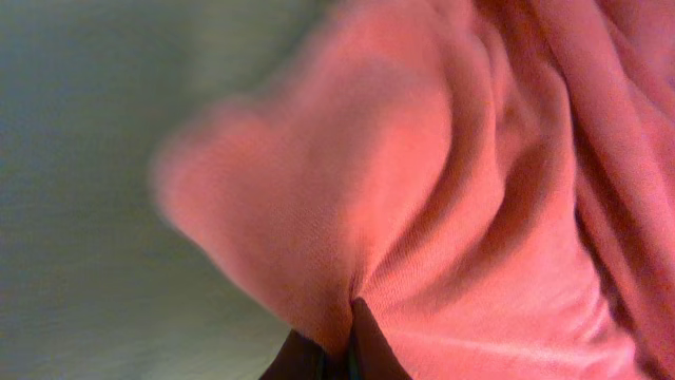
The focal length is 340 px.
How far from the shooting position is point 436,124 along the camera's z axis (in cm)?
15.0

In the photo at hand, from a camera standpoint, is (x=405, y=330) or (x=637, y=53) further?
(x=637, y=53)

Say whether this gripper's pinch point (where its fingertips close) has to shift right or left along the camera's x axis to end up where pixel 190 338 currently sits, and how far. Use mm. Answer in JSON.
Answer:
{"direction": "left", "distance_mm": 57}

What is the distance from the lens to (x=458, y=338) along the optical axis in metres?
0.138

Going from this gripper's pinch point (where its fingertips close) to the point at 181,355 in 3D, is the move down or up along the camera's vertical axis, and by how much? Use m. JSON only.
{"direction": "down", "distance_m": 0.030}

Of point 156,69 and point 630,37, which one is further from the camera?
point 630,37

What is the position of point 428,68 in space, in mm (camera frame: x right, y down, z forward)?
(43, -55, 155)

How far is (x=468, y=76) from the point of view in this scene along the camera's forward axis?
157 millimetres

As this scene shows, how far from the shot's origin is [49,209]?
0.142m

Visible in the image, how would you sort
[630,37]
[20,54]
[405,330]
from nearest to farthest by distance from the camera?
[405,330] → [20,54] → [630,37]

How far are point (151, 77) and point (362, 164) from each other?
10.2 centimetres

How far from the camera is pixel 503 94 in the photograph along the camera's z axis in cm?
16.5

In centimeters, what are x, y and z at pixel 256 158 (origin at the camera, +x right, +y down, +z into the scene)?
(-3.2, -1.2, 14.0)

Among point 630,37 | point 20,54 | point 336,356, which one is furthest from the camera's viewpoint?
point 630,37

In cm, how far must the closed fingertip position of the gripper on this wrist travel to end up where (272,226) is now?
5.1

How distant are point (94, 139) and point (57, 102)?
0.025 meters

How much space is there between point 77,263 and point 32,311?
25 millimetres

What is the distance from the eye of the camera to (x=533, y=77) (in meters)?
0.169

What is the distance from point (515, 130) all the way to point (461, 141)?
1.33 inches

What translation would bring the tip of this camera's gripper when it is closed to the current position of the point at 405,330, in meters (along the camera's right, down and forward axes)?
(0.028, 0.020, 0.038)

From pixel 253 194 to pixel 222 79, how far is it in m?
0.054

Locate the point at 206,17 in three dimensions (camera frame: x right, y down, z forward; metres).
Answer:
(-0.059, -0.079, 0.156)

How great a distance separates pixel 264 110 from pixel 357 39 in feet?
0.167

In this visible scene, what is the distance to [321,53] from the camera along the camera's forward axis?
0.147 m

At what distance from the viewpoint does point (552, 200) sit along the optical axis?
0.506ft

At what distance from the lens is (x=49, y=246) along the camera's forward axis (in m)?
0.140

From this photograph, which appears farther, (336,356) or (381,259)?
(381,259)
